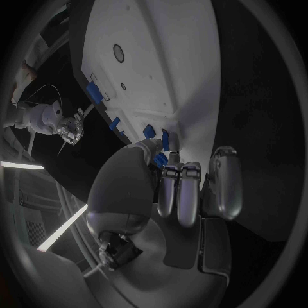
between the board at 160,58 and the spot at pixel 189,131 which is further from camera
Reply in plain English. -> Comparing the board at 160,58 with the spot at pixel 189,131, the object at greater depth is the spot at pixel 189,131.
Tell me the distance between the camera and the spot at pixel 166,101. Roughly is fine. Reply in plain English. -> The picture puts the spot at pixel 166,101 at a depth of 9 cm.
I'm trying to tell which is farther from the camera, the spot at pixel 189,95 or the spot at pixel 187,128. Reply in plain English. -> Of the spot at pixel 189,95 and the spot at pixel 187,128, the camera is farther from the spot at pixel 187,128.
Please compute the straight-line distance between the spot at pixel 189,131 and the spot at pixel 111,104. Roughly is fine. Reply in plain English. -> Measured in 3D, the distance from the spot at pixel 189,131 to the spot at pixel 111,104 is 26 cm.
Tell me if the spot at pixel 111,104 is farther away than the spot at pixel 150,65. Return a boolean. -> true
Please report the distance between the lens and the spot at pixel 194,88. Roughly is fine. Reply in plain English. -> Along the camera's viewing axis, the spot at pixel 194,88 is 7 cm out.
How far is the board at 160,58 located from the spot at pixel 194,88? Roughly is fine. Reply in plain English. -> Taking depth into account, the board at 160,58 and the spot at pixel 194,88 are 4 cm apart.
